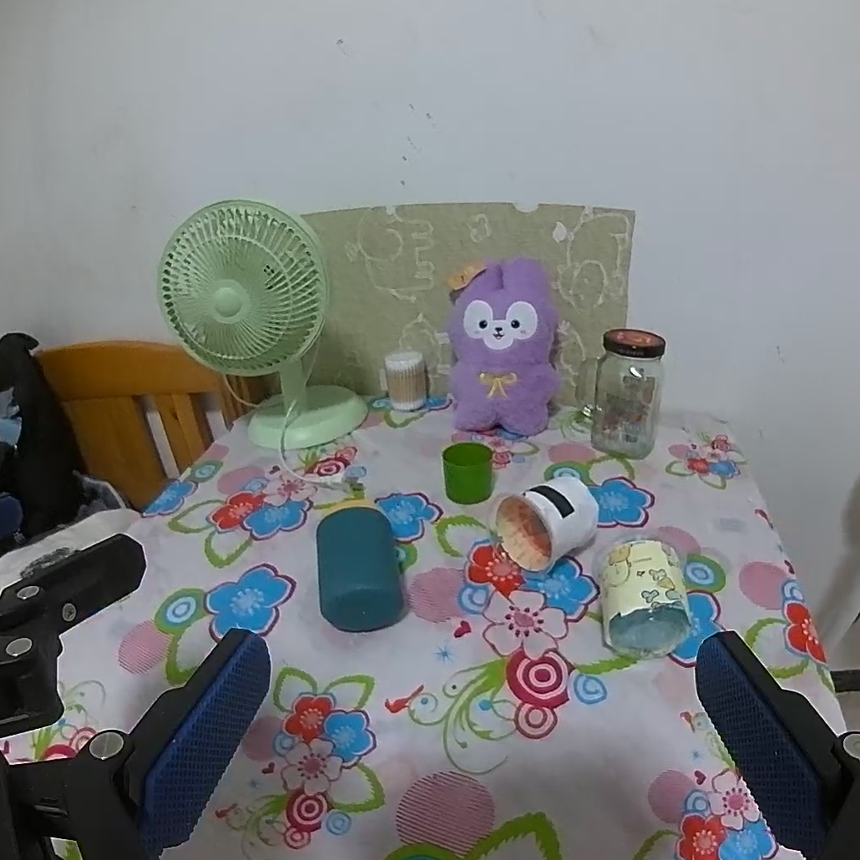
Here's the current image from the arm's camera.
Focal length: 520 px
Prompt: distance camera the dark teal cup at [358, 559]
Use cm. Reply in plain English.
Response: Depth: 38.2cm.

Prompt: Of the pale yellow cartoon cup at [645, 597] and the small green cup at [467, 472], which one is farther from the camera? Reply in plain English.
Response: The small green cup, it's more distant.

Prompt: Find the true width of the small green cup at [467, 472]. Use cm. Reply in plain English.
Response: roughly 5.1cm

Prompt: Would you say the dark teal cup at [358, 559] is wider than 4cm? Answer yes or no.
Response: Yes.

